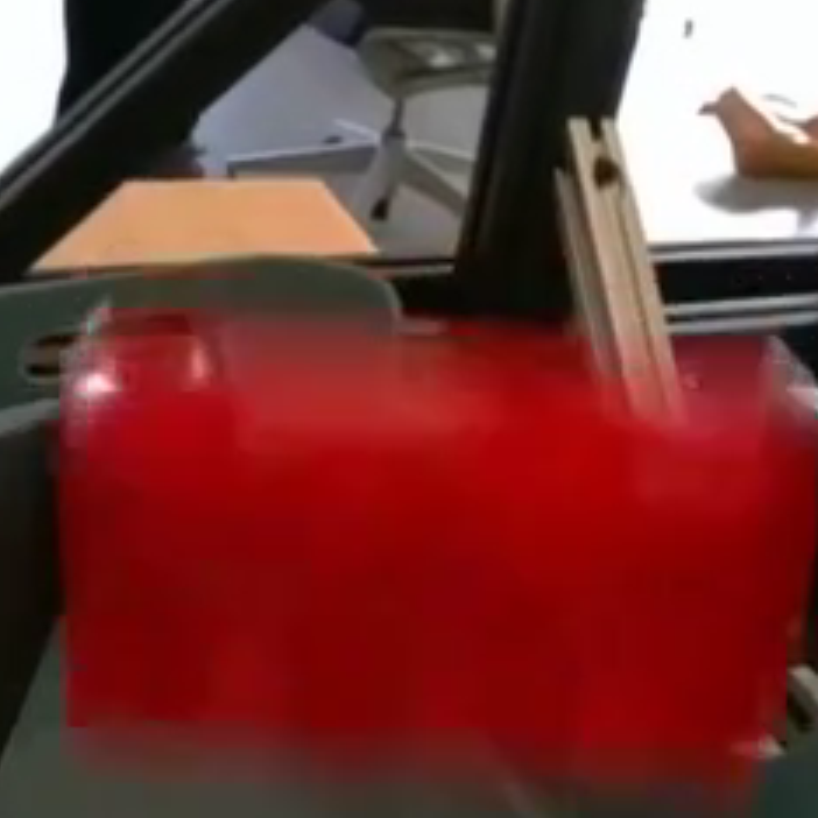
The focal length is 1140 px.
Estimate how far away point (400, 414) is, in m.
0.091
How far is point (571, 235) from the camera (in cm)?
35.6
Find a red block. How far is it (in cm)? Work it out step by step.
Position in the image: (424, 568)
Opposite edges: (65, 536), (809, 568)
Size in the image = sqrt((809 - 65)**2 + (568 - 536)**2) = 745 px
Physical size ~ 6.1 cm
Distance = focal length * physical size / size in the image = 1140 * 6.1 / 745 = 9.3 cm
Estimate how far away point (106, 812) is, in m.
0.237
